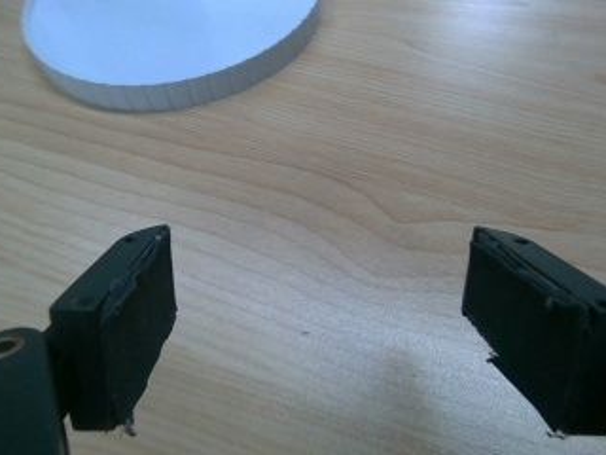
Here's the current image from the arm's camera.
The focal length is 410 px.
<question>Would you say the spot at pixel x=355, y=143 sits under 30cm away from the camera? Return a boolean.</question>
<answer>True</answer>
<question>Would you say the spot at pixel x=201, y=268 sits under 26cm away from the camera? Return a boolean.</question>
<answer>True</answer>
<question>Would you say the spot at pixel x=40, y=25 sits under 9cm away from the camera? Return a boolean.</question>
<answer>False</answer>
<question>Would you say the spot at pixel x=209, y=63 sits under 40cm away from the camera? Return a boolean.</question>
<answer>True</answer>
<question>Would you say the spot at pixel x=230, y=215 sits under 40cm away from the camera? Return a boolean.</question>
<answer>True</answer>
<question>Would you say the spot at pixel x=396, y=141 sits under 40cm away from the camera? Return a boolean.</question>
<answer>True</answer>
